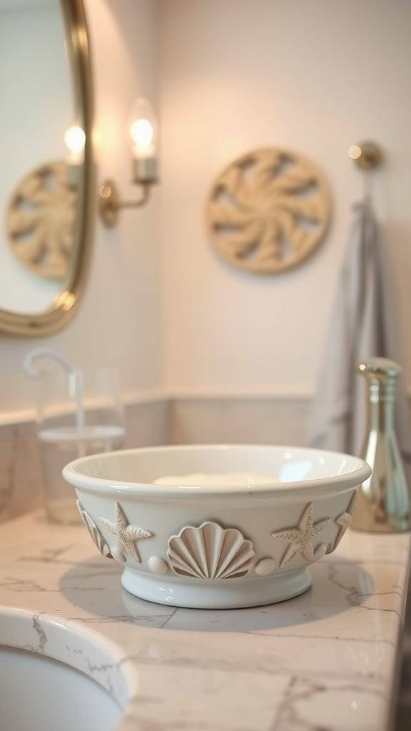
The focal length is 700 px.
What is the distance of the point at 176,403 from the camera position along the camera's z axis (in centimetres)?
164

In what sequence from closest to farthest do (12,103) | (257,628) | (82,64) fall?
(257,628) < (12,103) < (82,64)

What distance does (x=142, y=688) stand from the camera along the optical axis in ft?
1.58

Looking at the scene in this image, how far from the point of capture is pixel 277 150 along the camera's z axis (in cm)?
154

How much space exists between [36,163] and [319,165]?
26.0 inches

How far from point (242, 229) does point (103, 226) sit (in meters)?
0.34

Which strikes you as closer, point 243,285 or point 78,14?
point 78,14

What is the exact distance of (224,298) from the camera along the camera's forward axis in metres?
1.61

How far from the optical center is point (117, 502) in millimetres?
612

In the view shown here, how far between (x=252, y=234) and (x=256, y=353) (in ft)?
0.87

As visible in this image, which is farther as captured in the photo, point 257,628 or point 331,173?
point 331,173

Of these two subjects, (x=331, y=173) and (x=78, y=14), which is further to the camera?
(x=331, y=173)

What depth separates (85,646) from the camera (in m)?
0.58

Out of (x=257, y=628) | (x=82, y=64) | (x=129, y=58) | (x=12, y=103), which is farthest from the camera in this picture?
(x=129, y=58)

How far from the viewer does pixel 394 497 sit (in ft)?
3.17

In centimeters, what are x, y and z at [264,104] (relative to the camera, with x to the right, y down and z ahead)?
(13, -58, 157)

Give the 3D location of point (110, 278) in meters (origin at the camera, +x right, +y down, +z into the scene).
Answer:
(-0.19, -0.17, 1.41)

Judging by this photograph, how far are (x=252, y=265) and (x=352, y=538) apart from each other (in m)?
0.78

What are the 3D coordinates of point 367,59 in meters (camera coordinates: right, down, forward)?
(0.35, -0.65, 1.49)

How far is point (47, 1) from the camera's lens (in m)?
1.17

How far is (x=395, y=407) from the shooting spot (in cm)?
137

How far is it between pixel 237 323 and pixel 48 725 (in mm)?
1081

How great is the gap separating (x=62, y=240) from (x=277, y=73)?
687mm
